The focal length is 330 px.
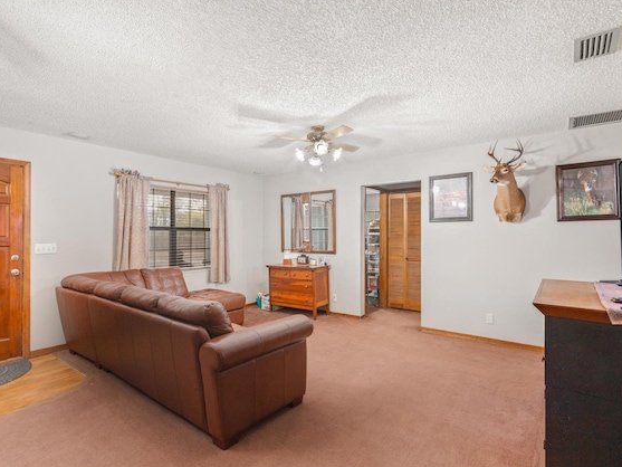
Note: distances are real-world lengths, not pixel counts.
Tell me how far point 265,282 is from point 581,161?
500 centimetres

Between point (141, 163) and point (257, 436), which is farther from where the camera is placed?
point (141, 163)

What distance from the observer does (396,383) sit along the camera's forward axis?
2999mm

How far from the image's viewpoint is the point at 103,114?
3032mm

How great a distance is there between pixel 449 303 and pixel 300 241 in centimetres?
266

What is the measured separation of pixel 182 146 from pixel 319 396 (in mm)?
3428

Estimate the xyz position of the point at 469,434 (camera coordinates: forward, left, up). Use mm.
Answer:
(2265, -1063, -1353)

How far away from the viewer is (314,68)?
2.27 metres

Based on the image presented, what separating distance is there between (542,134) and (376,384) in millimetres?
3355

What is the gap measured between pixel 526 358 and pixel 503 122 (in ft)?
8.29

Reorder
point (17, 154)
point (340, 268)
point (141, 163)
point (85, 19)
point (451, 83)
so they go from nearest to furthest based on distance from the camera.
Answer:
point (85, 19), point (451, 83), point (17, 154), point (141, 163), point (340, 268)

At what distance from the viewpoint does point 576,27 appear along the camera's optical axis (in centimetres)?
192

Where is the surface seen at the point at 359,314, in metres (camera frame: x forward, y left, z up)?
(5.26, -0.75, -1.30)

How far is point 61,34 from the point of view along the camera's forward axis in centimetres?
181

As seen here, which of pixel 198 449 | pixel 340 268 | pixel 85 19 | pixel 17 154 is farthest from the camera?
pixel 340 268

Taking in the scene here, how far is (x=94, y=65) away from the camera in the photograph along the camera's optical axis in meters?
2.16

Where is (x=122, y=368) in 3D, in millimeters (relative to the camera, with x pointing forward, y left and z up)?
(2745, 1651, -1173)

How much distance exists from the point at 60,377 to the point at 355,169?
4585 mm

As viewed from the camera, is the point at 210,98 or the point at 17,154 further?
the point at 17,154

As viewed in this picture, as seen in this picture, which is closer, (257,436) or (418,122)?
(257,436)

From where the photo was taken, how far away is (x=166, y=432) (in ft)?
7.10

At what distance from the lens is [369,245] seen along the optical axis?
254 inches

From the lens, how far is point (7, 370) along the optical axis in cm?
309
